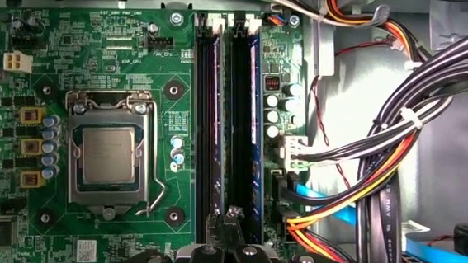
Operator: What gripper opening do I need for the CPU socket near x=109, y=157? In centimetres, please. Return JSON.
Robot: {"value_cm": 4.9}
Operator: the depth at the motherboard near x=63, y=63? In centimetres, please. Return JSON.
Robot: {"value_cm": 19.4}
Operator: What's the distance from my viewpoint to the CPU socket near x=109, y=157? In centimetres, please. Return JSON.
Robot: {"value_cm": 18.8}
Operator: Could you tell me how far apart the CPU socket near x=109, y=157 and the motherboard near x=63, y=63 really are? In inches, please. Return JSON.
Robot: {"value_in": 2.5}
